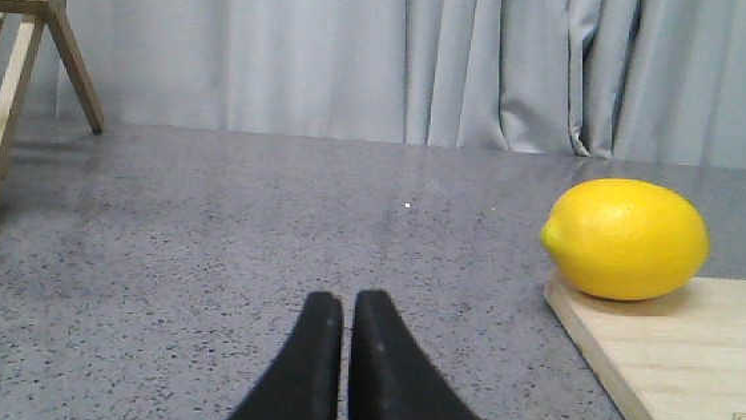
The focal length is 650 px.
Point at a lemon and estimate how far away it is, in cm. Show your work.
Pixel: (624, 238)
Opposite edges: (625, 178), (625, 299)
Apparent span = 299 - 178 = 121 px
True span ≈ 6.4 cm
Depth = focal length · true span / apparent span = 650 · 6.4 / 121 = 34.4 cm
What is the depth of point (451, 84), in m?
0.706
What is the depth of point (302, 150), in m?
0.663
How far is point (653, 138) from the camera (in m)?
0.739
